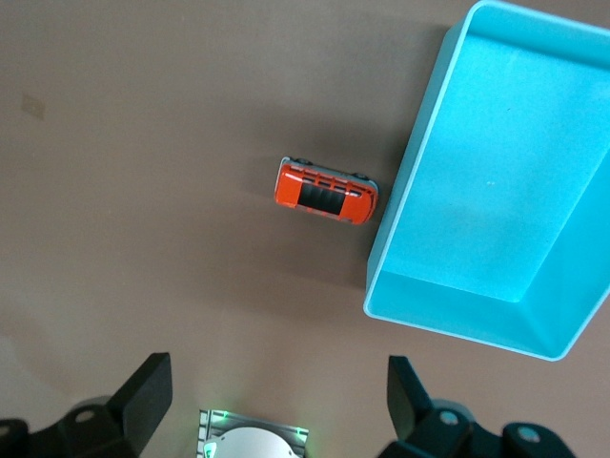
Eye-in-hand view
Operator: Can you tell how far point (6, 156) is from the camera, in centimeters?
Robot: 48.4 centimeters
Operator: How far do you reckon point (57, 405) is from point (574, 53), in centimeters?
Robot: 93.3 centimeters
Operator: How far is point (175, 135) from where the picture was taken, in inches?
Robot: 17.9 inches
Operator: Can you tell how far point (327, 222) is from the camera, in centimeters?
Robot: 48.6 centimeters
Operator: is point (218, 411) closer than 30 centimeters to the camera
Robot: No
